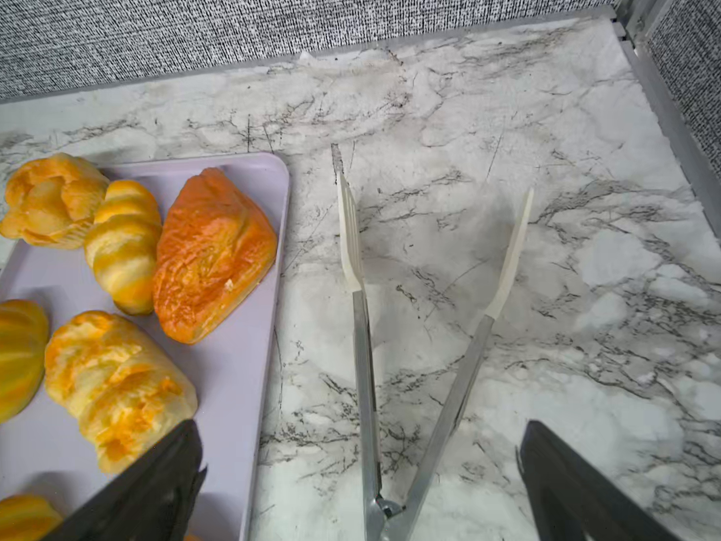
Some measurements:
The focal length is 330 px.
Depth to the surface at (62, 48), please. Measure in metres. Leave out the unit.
0.406
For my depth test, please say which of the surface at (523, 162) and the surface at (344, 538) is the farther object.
surface at (523, 162)
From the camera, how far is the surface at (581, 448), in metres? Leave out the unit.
0.208
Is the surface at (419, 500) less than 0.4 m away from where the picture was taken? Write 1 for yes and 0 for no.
1
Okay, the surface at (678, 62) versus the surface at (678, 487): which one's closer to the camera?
surface at (678, 487)
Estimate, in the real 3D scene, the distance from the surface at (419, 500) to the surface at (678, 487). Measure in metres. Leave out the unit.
0.153
